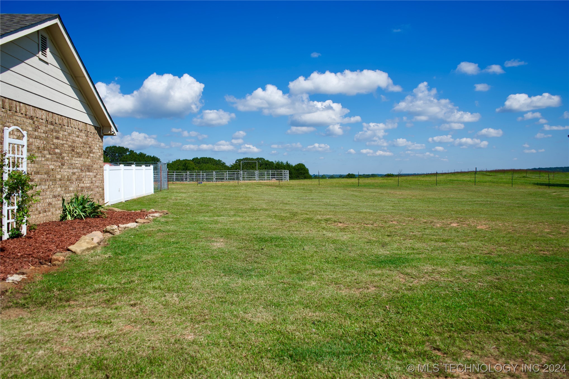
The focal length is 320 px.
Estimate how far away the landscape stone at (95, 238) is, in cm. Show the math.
Edge pixels: (87, 234), (100, 243)
Real size ≈ 33.0 cm
Apparent size = sqrt((100 - 87)^2 + (243 - 234)^2) = 16 px
Distance from the camera = focal length * real size / apparent size = 320 * 33.0 / 16 = 660.0 cm
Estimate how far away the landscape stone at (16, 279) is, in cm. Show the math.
Edge pixels: (6, 281), (26, 277)
Real size ≈ 28.4 cm
Apparent size = sqrt((26 - 6)^2 + (281 - 277)^2) = 20 px
Distance from the camera = focal length * real size / apparent size = 320 * 28.4 / 20 = 454.4 cm
